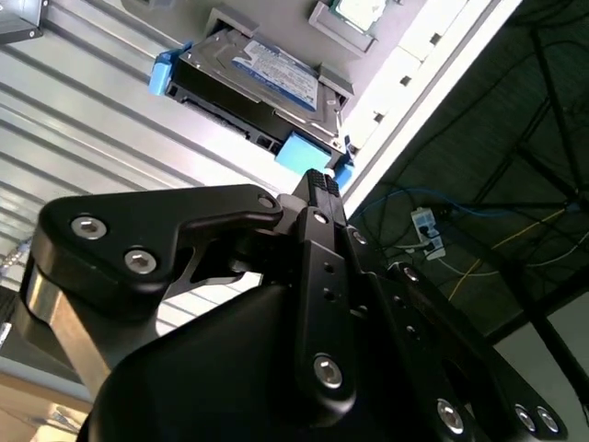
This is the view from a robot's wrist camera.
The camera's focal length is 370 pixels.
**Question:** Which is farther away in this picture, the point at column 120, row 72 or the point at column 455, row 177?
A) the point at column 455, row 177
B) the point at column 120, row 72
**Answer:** A) the point at column 455, row 177

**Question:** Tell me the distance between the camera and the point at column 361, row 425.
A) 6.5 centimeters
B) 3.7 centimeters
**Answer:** A) 6.5 centimeters

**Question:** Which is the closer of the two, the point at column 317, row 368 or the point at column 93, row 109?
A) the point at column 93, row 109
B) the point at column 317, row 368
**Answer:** B) the point at column 317, row 368

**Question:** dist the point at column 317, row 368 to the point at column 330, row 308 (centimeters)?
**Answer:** 1.8 centimeters.

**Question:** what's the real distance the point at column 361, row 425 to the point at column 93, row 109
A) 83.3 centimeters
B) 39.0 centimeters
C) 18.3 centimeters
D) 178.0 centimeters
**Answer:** B) 39.0 centimeters

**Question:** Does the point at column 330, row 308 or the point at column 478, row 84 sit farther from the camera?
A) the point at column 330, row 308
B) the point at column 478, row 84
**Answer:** B) the point at column 478, row 84

